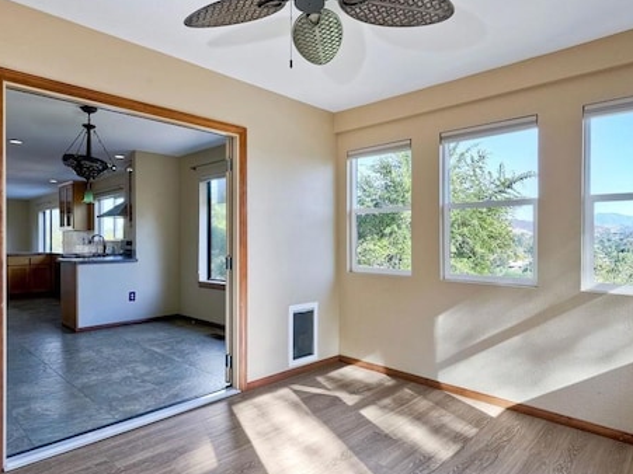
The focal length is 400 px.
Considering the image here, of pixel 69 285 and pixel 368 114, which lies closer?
pixel 368 114

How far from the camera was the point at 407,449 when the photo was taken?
2355mm

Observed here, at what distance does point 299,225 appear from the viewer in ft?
12.3

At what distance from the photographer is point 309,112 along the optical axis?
12.6 ft

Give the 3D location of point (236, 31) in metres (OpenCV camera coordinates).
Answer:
(-0.49, -1.26, 2.48)

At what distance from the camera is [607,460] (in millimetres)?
2226

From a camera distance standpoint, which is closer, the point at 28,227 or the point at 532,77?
the point at 532,77

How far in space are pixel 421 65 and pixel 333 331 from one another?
256cm

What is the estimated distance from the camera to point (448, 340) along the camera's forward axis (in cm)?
327

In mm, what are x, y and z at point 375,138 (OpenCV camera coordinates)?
(566, -944, 3837)

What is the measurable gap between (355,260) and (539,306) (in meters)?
1.74

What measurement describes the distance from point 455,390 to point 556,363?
81 centimetres

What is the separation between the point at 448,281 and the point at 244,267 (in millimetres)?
1687

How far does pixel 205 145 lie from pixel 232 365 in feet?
11.3

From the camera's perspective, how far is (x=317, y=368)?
3.85 metres

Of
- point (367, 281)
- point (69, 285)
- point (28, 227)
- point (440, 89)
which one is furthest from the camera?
point (28, 227)

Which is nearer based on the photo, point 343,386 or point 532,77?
point 532,77

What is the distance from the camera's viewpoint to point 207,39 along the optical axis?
102 inches

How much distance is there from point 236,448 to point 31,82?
240 cm

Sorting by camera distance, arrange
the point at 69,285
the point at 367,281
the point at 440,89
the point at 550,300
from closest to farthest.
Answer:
1. the point at 550,300
2. the point at 440,89
3. the point at 367,281
4. the point at 69,285

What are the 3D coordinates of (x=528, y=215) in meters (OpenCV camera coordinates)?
(1.56, -0.16, 2.93)

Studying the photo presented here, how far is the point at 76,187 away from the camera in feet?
26.5

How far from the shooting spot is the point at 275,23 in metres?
2.39
